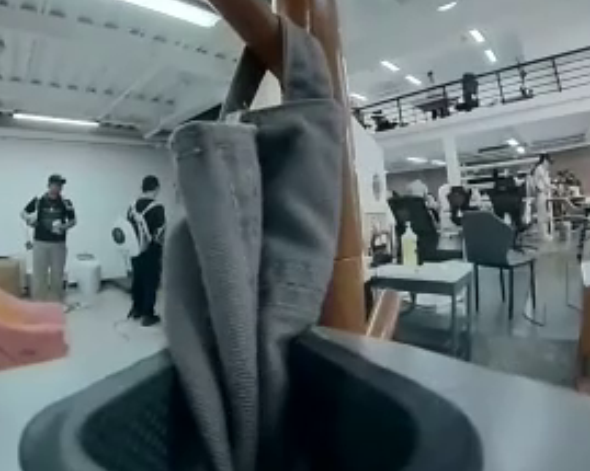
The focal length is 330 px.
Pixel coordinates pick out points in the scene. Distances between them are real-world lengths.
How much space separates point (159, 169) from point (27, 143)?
2.048 m

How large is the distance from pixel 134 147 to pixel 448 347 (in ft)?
15.748

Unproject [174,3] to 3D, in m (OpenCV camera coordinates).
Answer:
(-0.738, -1.415, 1.628)

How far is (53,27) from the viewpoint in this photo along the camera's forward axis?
1925mm

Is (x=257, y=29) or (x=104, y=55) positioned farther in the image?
(x=104, y=55)

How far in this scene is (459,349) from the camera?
2116 millimetres

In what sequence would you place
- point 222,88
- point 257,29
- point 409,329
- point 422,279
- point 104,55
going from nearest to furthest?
point 257,29
point 422,279
point 409,329
point 104,55
point 222,88

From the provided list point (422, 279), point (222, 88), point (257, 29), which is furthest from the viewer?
point (222, 88)

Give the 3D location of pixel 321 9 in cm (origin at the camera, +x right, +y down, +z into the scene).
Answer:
(1.5, -11.0, 13.9)

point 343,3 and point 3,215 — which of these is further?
point 3,215

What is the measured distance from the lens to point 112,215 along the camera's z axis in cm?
470.0

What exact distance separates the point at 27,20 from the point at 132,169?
10.065 feet

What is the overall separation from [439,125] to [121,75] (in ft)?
16.328

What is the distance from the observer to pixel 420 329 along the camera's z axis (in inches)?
94.81

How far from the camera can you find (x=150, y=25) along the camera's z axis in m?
2.312

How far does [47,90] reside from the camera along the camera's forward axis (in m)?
3.186

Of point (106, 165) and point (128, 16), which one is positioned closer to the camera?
point (128, 16)

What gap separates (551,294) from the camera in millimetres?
2640

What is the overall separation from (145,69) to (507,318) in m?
4.141

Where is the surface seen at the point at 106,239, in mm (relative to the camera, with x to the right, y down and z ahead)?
(-2912, 159, 4727)

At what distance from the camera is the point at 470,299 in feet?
7.417

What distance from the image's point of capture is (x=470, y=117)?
5251mm

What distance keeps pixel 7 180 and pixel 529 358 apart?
587.4cm
